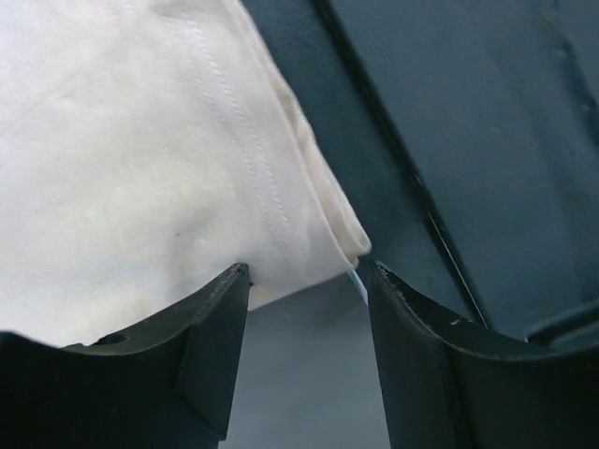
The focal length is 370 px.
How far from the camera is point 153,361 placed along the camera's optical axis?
2.44 inches

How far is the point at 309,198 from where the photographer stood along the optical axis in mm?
129

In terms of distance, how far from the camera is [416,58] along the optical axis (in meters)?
0.12

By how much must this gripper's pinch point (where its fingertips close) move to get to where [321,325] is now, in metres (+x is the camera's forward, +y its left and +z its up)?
(0.007, -0.006, -0.024)

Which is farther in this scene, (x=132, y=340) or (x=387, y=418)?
(x=387, y=418)

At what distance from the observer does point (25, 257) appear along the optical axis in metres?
0.15

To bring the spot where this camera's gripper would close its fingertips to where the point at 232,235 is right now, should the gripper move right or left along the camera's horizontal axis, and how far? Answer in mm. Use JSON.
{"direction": "left", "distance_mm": 28}

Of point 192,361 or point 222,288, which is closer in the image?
point 192,361

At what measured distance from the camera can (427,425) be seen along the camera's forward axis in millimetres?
75

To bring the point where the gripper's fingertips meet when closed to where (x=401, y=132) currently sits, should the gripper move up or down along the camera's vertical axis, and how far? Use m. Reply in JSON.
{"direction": "up", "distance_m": 0.052}

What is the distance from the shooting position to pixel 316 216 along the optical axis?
0.13m

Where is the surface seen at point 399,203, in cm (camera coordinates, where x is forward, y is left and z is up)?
(14.0, -3.6, 0.8)

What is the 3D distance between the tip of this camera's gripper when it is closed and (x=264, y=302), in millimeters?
21

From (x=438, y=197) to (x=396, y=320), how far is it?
0.182 ft

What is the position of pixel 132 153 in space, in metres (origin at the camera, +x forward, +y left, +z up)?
(0.134, 0.063, 0.026)

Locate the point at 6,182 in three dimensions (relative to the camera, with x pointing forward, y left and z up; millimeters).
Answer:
(146, 120, 17)

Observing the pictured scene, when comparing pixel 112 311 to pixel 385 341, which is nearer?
pixel 385 341

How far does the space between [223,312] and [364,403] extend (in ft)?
0.31

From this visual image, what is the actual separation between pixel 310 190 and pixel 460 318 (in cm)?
6.4

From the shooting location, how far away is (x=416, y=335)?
82mm

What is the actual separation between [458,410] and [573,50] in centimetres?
11.8

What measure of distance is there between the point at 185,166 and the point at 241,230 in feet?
0.10

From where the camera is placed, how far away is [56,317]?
16.3 cm

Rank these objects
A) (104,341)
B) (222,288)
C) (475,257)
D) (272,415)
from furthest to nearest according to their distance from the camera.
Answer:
(272,415), (475,257), (222,288), (104,341)

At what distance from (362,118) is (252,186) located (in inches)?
1.87

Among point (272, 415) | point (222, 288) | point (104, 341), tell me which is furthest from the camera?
point (272, 415)

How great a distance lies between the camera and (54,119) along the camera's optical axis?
0.452ft
